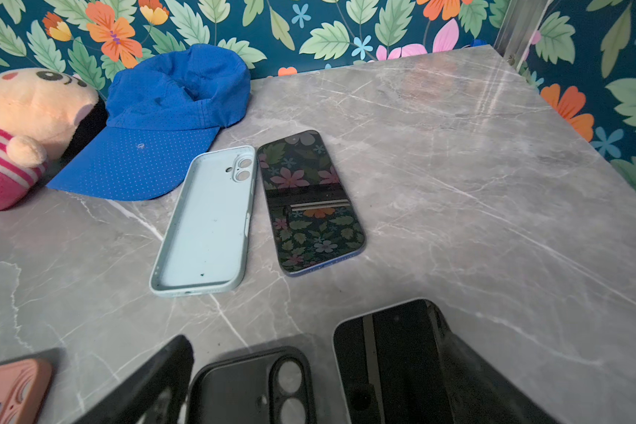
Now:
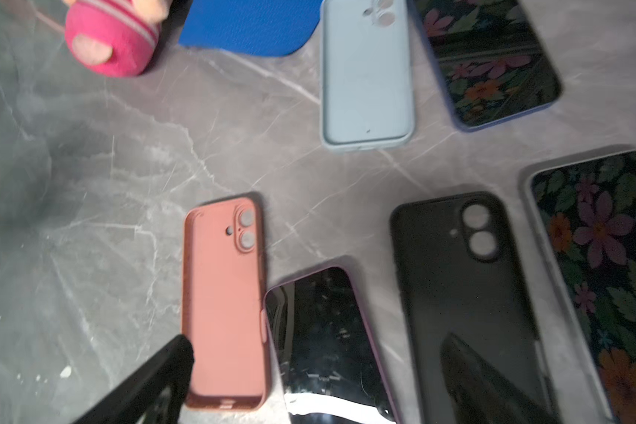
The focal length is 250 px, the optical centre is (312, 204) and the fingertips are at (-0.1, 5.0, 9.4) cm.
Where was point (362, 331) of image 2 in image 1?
out of view
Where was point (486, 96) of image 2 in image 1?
[307, 242]
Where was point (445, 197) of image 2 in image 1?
[257, 353]
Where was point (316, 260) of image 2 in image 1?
out of view
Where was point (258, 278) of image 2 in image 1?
out of view
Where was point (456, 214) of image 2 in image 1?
[266, 375]
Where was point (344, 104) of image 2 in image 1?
[186, 248]
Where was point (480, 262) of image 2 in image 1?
out of view
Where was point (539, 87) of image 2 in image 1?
[348, 236]
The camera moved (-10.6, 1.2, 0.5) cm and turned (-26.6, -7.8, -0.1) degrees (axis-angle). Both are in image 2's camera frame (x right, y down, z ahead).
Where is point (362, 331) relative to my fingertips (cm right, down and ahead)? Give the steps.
Same point in image 1: out of view, so can't triangulate
Depth by eye ≈ 17.2 cm
Right of the camera ≈ 3.4 cm
Down from the camera ≈ 8.2 cm
From the fingertips = (right, down, depth) - fingertips = (3.4, 8.2, 17.2) - (-0.1, 5.0, 9.4) = (3.5, 3.2, 7.8) cm
Would the fingertips close on that exact spot? no
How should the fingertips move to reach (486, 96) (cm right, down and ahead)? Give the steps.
Same point in image 1: (307, 242)
Lens distortion: small
With the camera's turn undone = (307, 242) rotated by (26.6, 7.8, 0.1) degrees = (342, 123)
Disparity in x = 342 - 486 = -144 px
Pixels from centre = 342 - 312 = 30 px
Depth = (focal length × move right - pixels from centre × move ahead) / disparity = (250 × (-10.6) - 30 × 0.5) / (-144) = (-2650 - 15) / (-144) = -2665 / (-144) = 18.5 cm
Right of the camera ≈ 12.8 cm
Down from the camera ≈ -7.5 cm
From the fingertips = (right, down, depth) - fingertips = (12.8, -7.5, 18.5) - (-0.1, 5.0, 9.4) = (12.9, -12.5, 9.1) cm
Would the fingertips close on that exact spot? no
